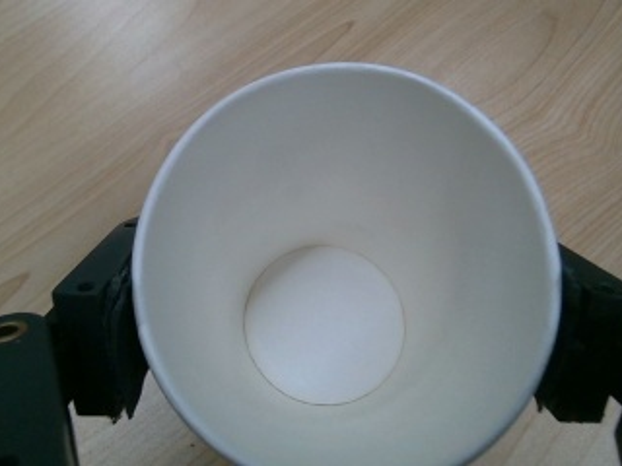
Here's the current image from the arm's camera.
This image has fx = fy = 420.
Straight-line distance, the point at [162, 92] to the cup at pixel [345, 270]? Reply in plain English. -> The straight-line distance between the point at [162, 92] and the cup at pixel [345, 270] is 0.113 m.
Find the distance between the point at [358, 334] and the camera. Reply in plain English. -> In camera coordinates, the point at [358, 334] has a depth of 0.129 m.
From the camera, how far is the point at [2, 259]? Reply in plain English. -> The point at [2, 259] lies at roughly 0.147 m from the camera.
